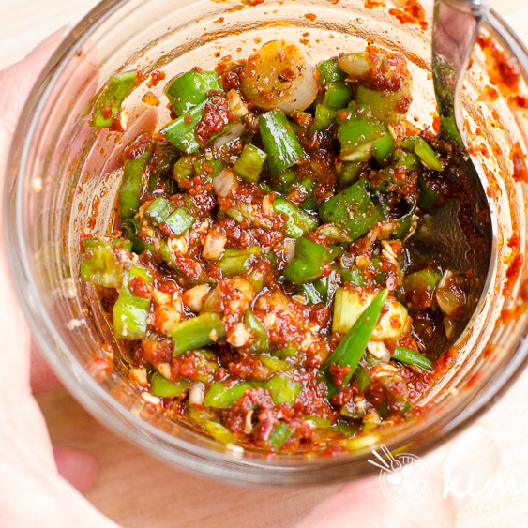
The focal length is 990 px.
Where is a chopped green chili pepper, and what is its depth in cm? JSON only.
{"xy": [355, 340], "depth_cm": 19.0}
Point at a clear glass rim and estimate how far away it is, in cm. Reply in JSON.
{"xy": [215, 457], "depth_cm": 17.3}
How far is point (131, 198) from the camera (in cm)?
20.7
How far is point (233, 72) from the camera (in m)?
0.210
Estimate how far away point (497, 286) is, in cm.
19.5
